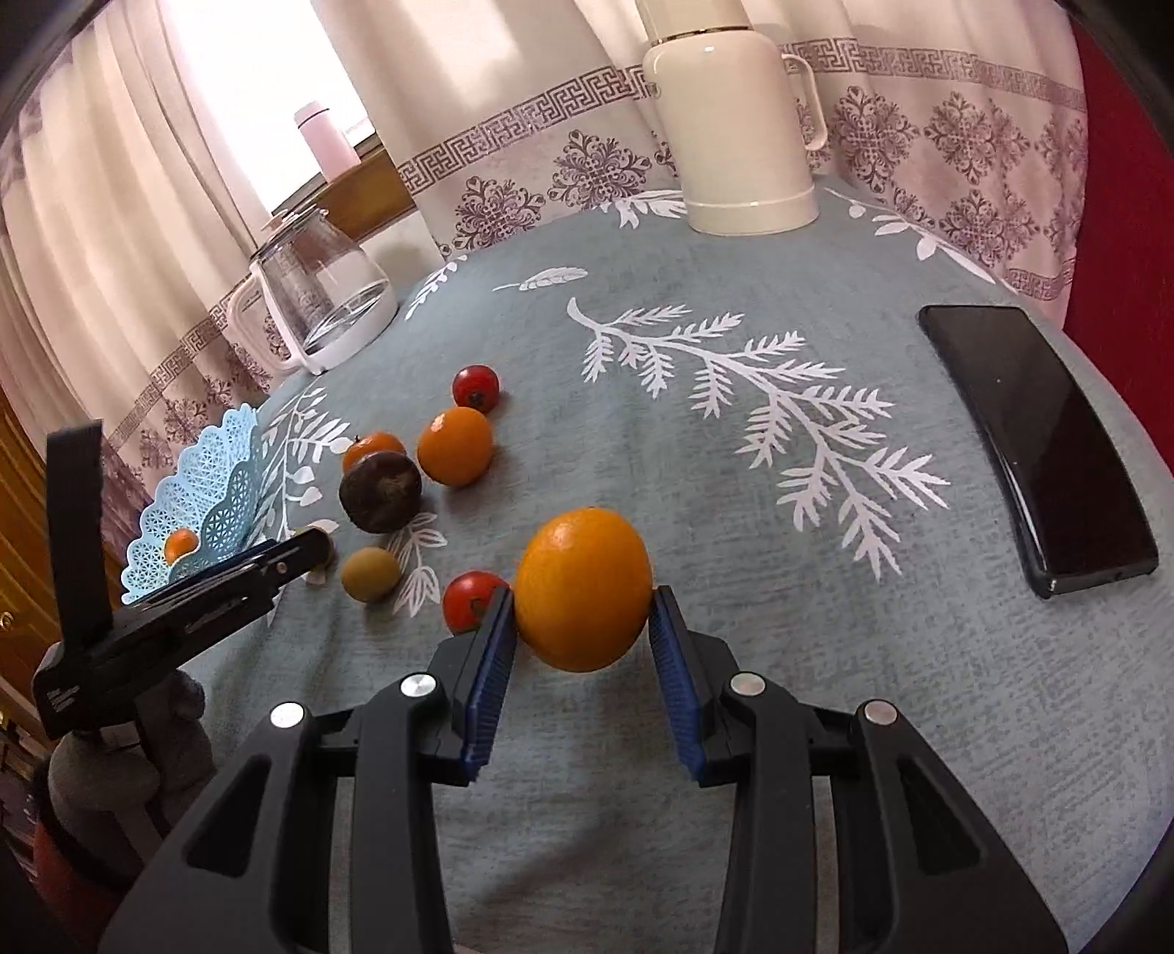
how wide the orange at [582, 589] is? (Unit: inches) 1.4 in.
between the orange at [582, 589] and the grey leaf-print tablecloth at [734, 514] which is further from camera The grey leaf-print tablecloth.
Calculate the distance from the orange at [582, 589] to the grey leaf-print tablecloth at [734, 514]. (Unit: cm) 7.5 cm.
